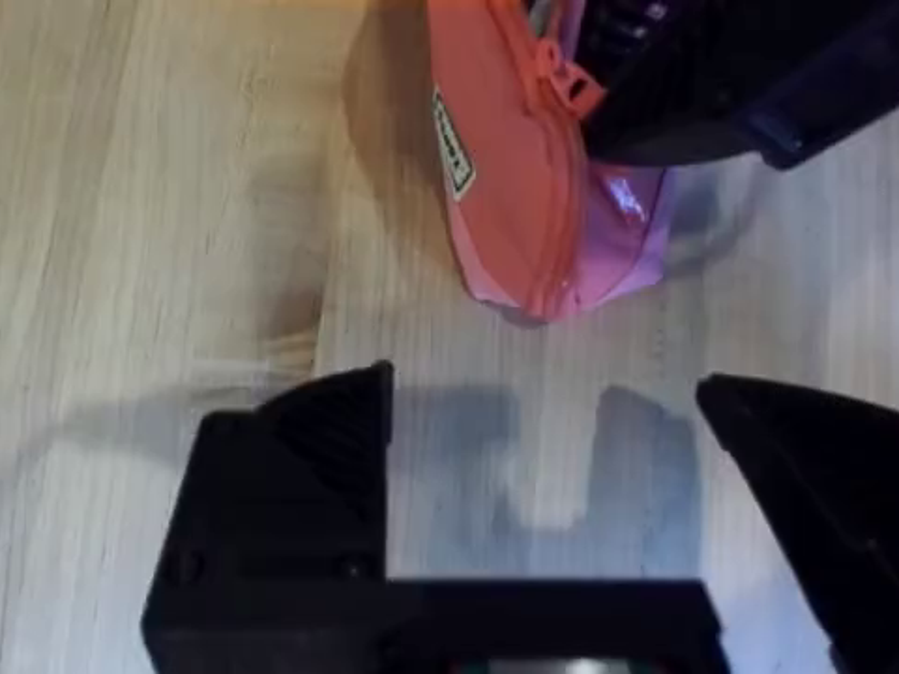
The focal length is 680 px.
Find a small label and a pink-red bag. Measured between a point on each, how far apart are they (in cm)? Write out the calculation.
Small label: at (457, 161), depth ~ 22.7 cm
Pink-red bag: at (557, 214), depth ~ 22.1 cm
Gap in the image plane ~ 3.7 cm
Depth gap = 22.7 - 22.1 = 0.6 cm
Total distance = sqrt(gap in the image plane**2 + depth gap**2) = sqrt(3.7**2 + 0.6**2) = 3.7 cm
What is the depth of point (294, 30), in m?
0.285
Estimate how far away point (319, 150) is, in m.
0.278
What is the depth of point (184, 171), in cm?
27.1
